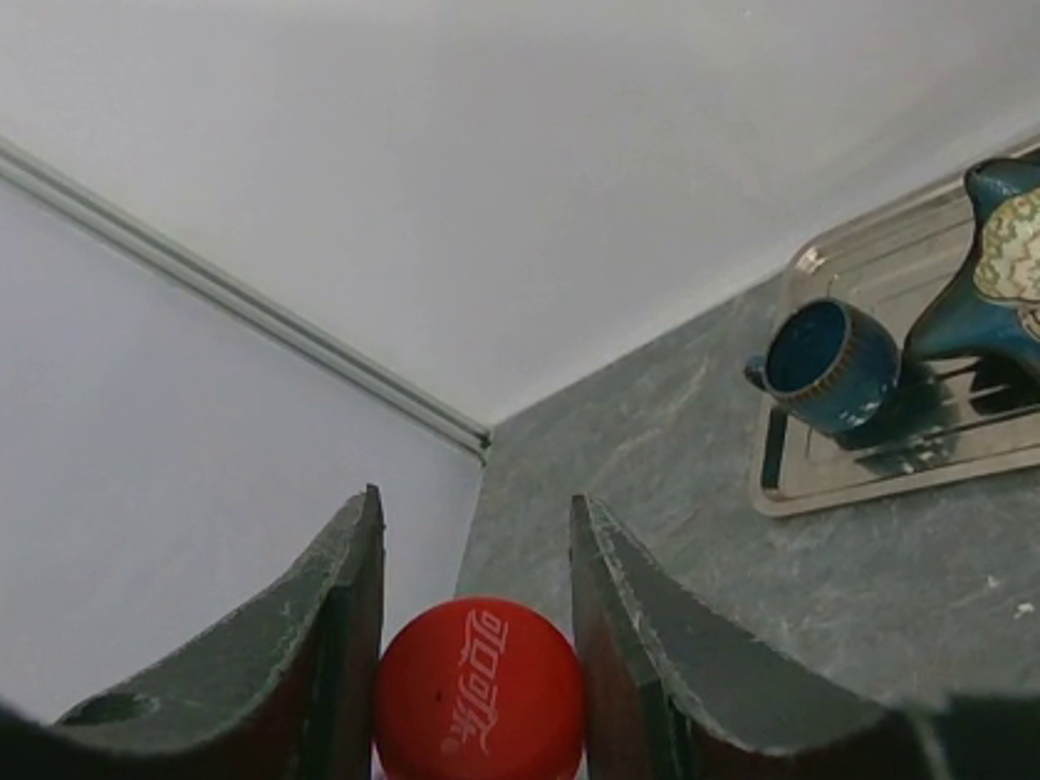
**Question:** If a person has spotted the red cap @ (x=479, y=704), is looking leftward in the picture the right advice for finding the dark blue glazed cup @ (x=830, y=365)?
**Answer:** no

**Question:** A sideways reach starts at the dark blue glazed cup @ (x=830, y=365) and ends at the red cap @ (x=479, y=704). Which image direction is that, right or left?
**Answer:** left

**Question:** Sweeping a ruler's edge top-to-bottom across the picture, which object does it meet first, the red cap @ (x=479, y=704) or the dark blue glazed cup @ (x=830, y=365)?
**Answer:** the dark blue glazed cup

